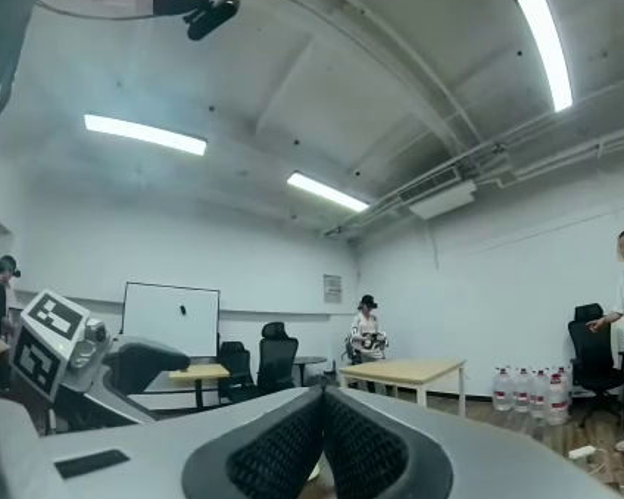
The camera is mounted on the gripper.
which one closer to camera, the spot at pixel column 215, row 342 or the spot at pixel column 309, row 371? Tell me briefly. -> Going with the spot at pixel column 215, row 342.
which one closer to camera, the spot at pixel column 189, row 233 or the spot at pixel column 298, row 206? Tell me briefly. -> Going with the spot at pixel column 189, row 233.
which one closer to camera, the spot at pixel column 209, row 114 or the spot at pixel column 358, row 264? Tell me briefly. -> Going with the spot at pixel column 209, row 114.
